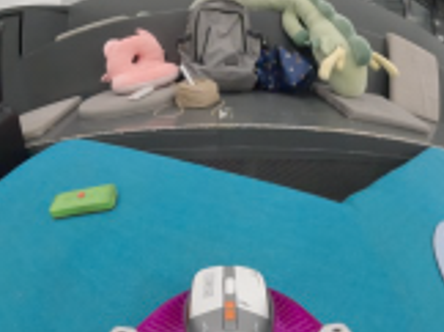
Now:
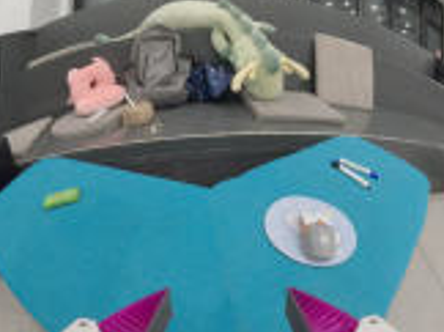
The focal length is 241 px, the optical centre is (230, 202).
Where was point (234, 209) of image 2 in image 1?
[396, 241]
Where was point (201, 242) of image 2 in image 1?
[377, 305]
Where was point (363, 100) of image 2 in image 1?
[430, 110]
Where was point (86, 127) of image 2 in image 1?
[125, 105]
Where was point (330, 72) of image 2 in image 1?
[403, 76]
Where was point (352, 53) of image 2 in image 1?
[421, 59]
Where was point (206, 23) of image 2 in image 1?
[277, 3]
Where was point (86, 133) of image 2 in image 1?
[126, 112]
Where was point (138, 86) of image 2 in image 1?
[196, 63]
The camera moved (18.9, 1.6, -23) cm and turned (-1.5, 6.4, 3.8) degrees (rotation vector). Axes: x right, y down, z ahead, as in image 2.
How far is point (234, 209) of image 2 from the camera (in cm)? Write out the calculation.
In image 1: (396, 241)
Lens distortion: too large to triangulate
Depth ≈ 52.1 cm
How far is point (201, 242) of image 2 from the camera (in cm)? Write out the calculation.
In image 1: (377, 305)
Lens distortion: too large to triangulate
Depth ≈ 44.3 cm
